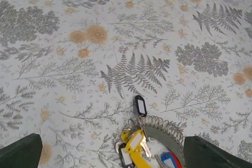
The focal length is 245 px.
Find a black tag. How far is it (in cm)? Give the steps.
Pixel: (140, 105)
Endpoints: (138, 94), (143, 116)
Size in pixels = √((143 - 138)² + (116 - 94)²) = 23 px
Actual size ≈ 4.4 cm
Distance from the camera = focal length × actual size / size in pixels = 245 × 4.4 / 23 = 46.9 cm
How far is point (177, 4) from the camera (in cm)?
58.6
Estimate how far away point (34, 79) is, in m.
0.439
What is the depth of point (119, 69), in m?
0.486
